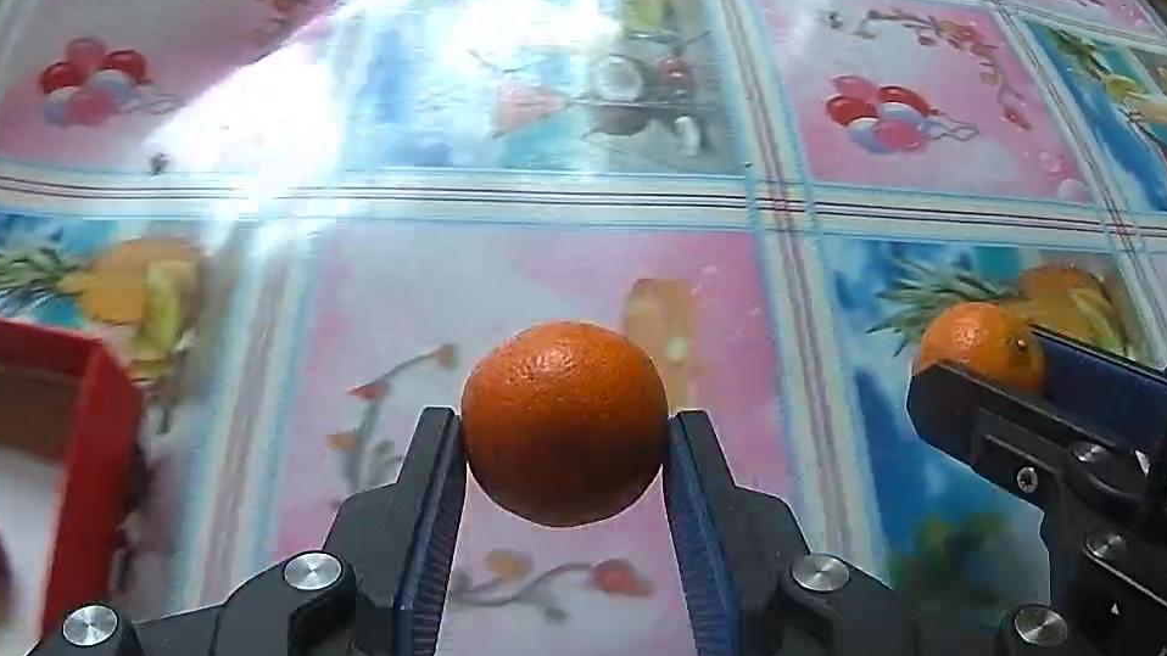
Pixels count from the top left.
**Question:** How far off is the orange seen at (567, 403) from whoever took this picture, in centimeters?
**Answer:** roughly 11 centimeters

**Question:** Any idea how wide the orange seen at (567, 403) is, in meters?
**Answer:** roughly 0.03 meters

